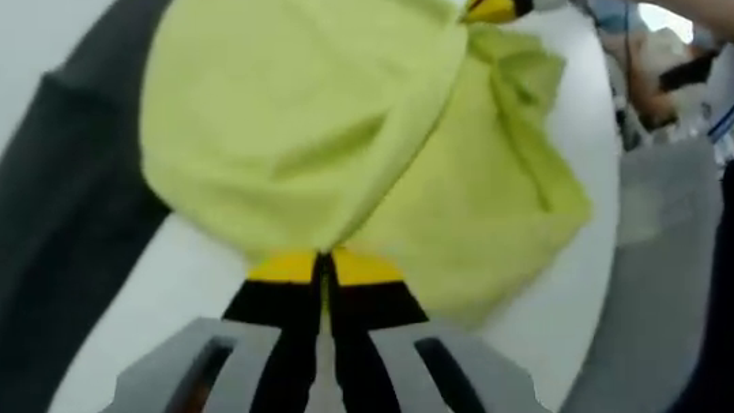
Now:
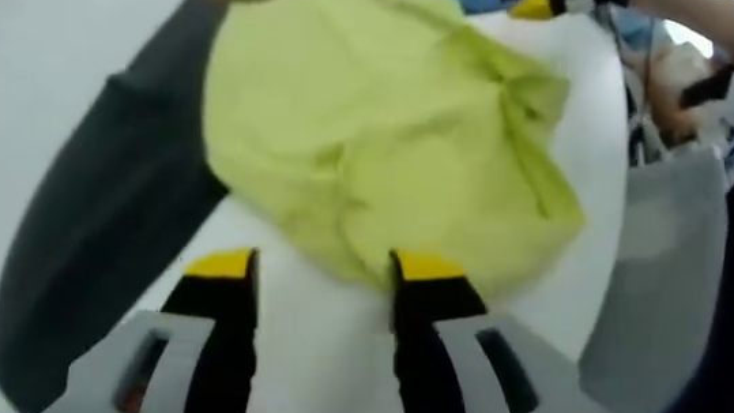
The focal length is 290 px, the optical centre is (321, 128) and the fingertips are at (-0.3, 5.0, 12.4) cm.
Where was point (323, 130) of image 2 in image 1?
[285, 126]
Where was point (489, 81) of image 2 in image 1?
[477, 61]
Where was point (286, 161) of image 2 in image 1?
[242, 167]
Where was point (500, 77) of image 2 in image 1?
[489, 56]
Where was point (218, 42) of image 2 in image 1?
[163, 28]
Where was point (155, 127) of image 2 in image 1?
[88, 132]
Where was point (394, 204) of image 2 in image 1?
[376, 210]
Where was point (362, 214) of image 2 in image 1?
[338, 226]
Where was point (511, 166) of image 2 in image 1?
[505, 156]
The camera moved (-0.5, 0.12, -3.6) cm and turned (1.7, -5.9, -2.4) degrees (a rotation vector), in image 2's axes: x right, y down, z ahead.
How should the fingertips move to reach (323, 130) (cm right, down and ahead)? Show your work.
Match in image 1: (285, 126)
Lens distortion: small
Without the rotation = (285, 126) rotated by (-1.7, 5.9, 2.4) degrees = (315, 134)
Shift in x = 315 - 323 = -8 px, too small to triangulate
Depth by eye ≈ 19.0 cm
Right of the camera = (x - centre x) * depth / focal length = (323 - 321) * 19.0 / 290 = 0.1 cm
Down from the camera = (y - centre y) * depth / focal length = (130 - 128) * 19.0 / 290 = 0.1 cm
From the fingertips = (right, down, depth) - fingertips = (0.1, 0.1, 19.0) - (-0.3, 5.0, 12.4) = (0.4, -4.9, 6.6) cm
Between the fingers? no
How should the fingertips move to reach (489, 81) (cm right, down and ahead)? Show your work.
Match in image 1: (477, 61)
Lens distortion: too large to triangulate
Depth by eye ≈ 22.8 cm
Right of the camera ≈ 15.2 cm
Down from the camera ≈ -4.3 cm
From the fingertips = (right, down, depth) - fingertips = (15.2, -4.3, 22.8) - (-0.3, 5.0, 12.4) = (15.5, -9.3, 10.4) cm
Between the fingers? no
